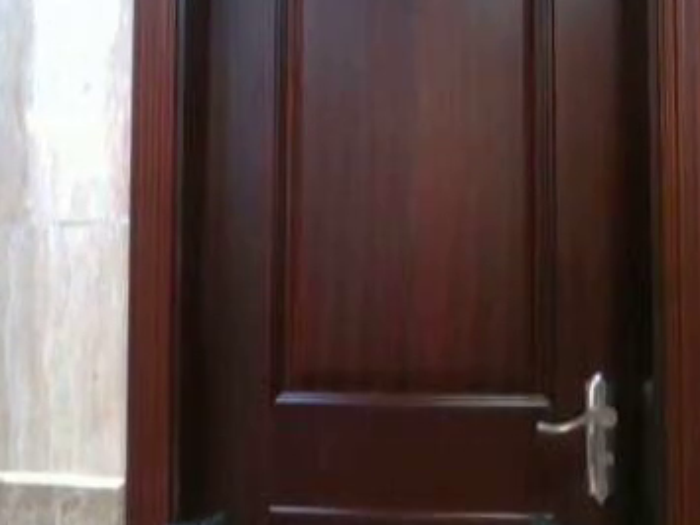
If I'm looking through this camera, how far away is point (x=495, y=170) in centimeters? 98.2
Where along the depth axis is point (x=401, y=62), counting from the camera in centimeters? 100.8
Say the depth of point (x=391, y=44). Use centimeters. 101.2
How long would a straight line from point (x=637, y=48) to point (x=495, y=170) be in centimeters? 23.5
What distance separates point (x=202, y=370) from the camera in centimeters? 98.0
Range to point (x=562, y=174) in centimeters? 96.9
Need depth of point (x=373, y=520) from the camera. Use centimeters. 95.2
